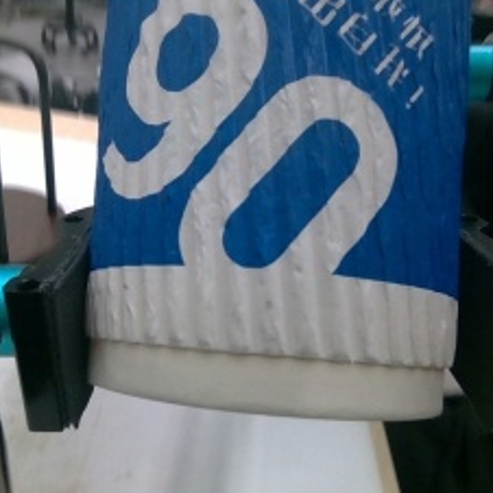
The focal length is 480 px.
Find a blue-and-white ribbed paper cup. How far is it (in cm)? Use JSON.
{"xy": [271, 293], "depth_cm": 7.0}
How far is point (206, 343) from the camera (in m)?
0.071
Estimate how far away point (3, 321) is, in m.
0.078
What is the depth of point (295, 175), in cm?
7.0
